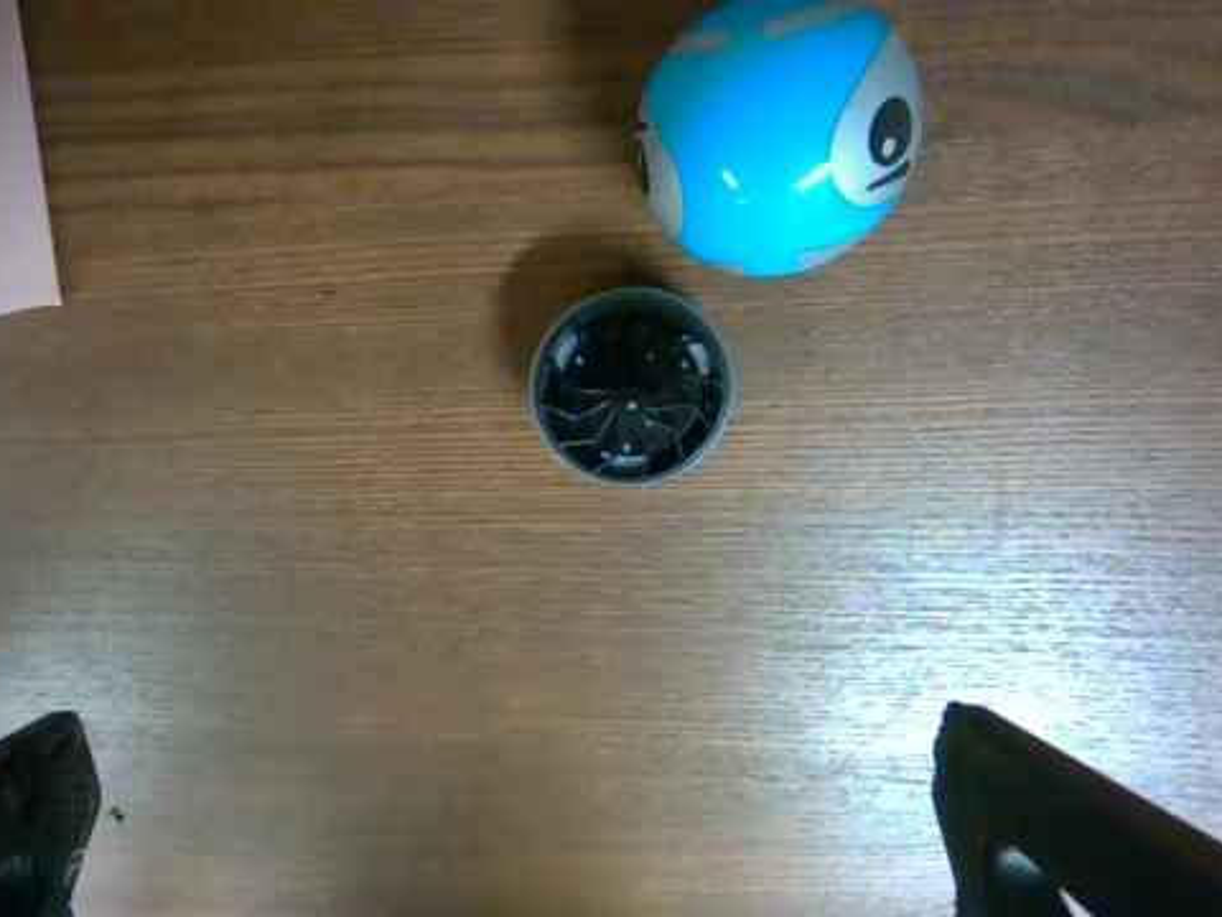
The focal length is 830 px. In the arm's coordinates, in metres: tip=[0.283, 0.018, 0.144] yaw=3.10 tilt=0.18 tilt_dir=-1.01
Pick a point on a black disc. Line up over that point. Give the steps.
Black disc: pixel (632, 365)
Going straight down, the gripper lands at: (546, 450)
Offset right in the image ≈ 0.021 m
Offset up in the image ≈ 0.024 m
Image right, in the arm's axes = (cos(yaw), sin(yaw)) = (cos(3.10), sin(3.10)) = (-0.999, 0.042)
Image up, in the arm's axes = (-sin(yaw), cos(yaw)) = (-0.042, -0.999)
Move = offset right × image right + offset up × image up = 0.021 × (-0.999, 0.042) + 0.024 × (-0.042, -0.999) = (-0.022, -0.023) m
Goal = tip + move = (0.283, 0.018) + (-0.022, -0.023) = (0.261, -0.005) m
Distance to move = √((-0.022)² + (-0.023)²) = 0.032 m
Lined up to begin with (within 0.02 m)? 0.032 ≥ 0.02, so no
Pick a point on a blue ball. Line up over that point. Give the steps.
Blue ball: pixel (780, 131)
Going straight down, the gripper lands at: (546, 450)
Offset right in the image ≈ 0.046 m
Offset up in the image ≈ 0.077 m
Image right, in the arm's axes = (cos(yaw), sin(yaw)) = (cos(3.10), sin(3.10)) = (-0.999, 0.042)
Image up, in the arm's axes = (-sin(yaw), cos(yaw)) = (-0.042, -0.999)
Move = offset right × image right + offset up × image up = 0.046 × (-0.999, 0.042) + 0.077 × (-0.042, -0.999) = (-0.049, -0.075) m
Goal = tip + move = (0.283, 0.018) + (-0.049, -0.075) = (0.234, -0.057) m
Distance to move = √((-0.049)² + (-0.075)²) = 0.090 m
Lined up to begin with (within 0.02 m)? 0.090 ≥ 0.02, so no
